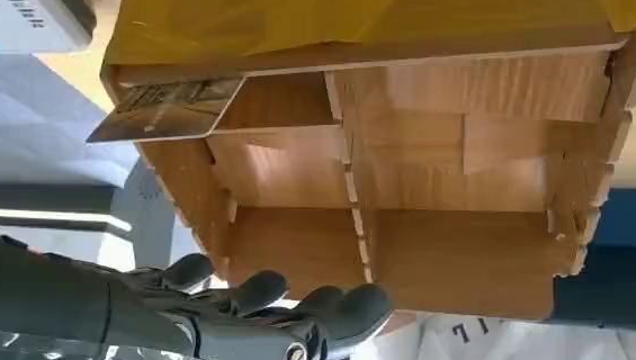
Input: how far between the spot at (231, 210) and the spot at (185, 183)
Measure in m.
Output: 0.061 meters
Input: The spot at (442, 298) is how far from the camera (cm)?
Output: 28.1 centimeters
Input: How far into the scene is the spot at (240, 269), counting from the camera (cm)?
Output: 32.3 centimeters
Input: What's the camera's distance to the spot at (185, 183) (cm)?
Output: 27.9 centimeters
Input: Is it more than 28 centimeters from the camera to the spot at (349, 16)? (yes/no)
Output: No
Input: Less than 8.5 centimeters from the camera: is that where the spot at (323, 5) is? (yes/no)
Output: No
